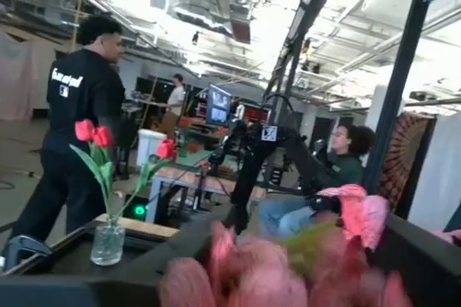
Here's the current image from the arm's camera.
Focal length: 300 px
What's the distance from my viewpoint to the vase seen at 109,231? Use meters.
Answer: Close to 0.712 m.
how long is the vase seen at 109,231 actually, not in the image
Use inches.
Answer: Roughly 4.5 in at its longest.
